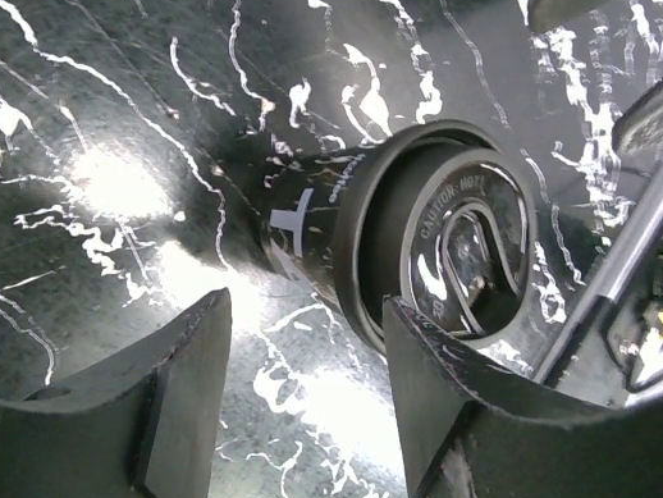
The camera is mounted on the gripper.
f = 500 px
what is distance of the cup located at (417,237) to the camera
I'd estimate 158mm.
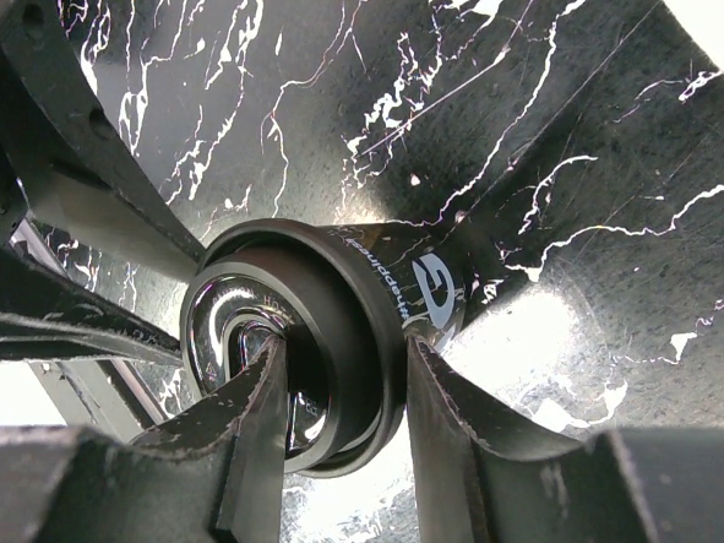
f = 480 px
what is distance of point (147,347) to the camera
I'd estimate 164mm.
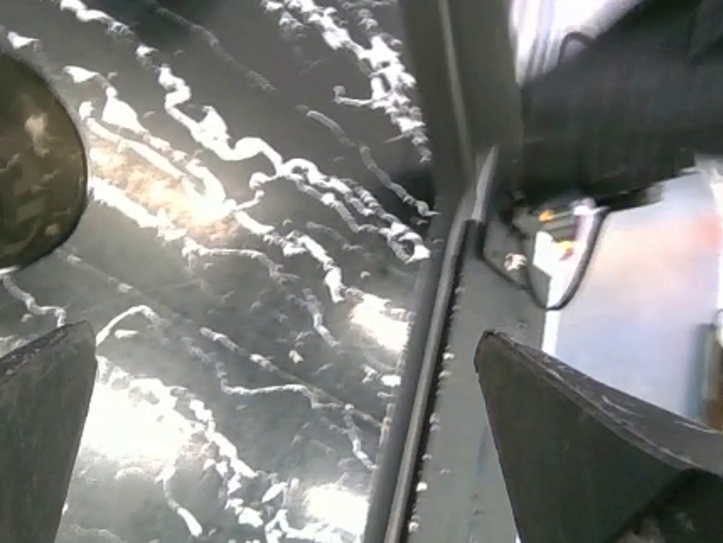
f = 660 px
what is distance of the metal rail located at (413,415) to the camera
I'd estimate 486mm.
